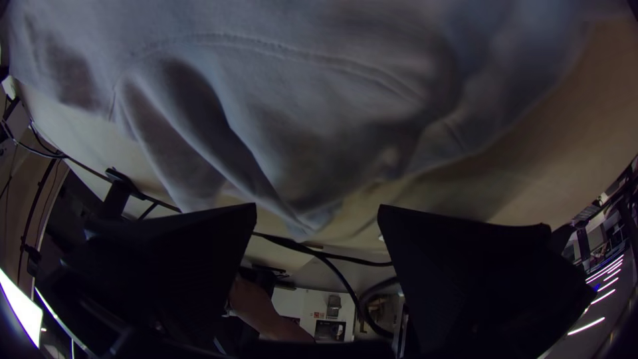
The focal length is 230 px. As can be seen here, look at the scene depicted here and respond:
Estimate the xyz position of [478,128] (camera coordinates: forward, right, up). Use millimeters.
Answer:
(77, 66, 10)

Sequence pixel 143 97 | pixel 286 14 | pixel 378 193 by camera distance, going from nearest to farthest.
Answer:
pixel 286 14
pixel 143 97
pixel 378 193

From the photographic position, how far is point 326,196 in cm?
10.6

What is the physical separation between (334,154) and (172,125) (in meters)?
0.074

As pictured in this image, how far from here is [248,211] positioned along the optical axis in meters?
0.099

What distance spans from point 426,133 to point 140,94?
0.126m

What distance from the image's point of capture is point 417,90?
68 mm

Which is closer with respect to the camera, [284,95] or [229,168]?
[284,95]

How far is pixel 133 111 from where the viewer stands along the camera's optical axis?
0.084m

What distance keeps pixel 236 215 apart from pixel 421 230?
0.073 meters

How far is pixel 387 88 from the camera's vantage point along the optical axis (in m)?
0.069

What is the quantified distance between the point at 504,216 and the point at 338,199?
0.177 m

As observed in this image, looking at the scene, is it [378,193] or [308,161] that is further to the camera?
[378,193]

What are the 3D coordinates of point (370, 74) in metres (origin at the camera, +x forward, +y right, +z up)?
(0.068, 0.017, 0.024)

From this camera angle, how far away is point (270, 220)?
0.637ft

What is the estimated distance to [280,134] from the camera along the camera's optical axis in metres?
0.087

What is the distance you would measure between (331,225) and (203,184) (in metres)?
0.111

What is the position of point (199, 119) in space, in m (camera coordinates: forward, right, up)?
(0.088, -0.051, 0.014)

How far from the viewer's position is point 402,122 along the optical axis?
79 mm

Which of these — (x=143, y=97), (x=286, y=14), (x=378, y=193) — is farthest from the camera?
(x=378, y=193)

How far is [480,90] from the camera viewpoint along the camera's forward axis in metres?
0.063

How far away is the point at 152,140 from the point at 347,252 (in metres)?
0.238
